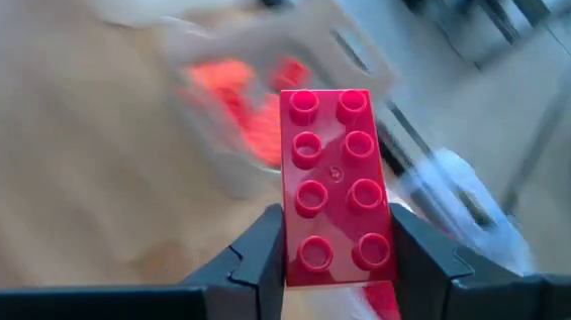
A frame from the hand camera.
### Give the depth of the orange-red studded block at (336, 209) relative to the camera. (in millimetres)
~94 millimetres.

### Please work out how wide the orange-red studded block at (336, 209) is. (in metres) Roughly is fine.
~0.03 metres.

